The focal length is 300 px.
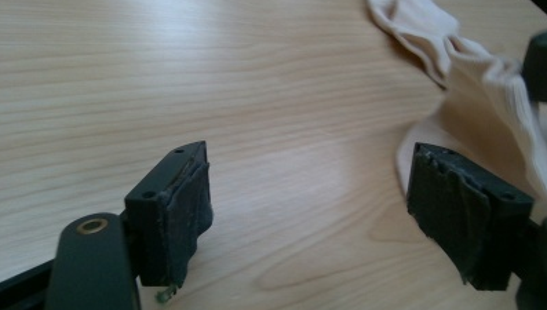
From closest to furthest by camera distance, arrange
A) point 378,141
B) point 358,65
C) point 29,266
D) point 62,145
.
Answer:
1. point 29,266
2. point 62,145
3. point 378,141
4. point 358,65

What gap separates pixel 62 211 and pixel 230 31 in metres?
0.134

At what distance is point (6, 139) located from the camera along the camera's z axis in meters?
0.110

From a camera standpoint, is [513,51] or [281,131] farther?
[513,51]

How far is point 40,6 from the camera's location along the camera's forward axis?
5.82 inches

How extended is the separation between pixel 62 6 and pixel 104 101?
0.216ft

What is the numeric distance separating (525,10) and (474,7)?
5.32 inches

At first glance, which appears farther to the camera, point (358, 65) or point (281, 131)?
point (358, 65)

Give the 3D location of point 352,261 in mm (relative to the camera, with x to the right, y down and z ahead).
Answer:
(34, 45, 127)

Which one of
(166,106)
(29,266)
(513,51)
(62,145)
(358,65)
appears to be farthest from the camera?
(513,51)

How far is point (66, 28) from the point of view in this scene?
5.74 inches

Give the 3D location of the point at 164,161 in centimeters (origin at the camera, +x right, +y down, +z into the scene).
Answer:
(-3.0, 0.2, 8.3)

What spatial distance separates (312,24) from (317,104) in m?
0.081

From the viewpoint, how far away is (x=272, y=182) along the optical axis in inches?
5.32

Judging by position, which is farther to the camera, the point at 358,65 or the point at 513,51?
the point at 513,51

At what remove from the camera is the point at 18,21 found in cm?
13.9

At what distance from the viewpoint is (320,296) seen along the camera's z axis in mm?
114

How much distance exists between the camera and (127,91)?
0.137m

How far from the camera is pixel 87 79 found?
13.4cm

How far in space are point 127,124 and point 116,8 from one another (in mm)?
79

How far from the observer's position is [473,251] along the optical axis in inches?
2.71

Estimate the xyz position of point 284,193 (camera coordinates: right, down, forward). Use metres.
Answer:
(0.005, 0.017, 0.134)

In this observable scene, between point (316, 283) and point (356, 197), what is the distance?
4.7cm
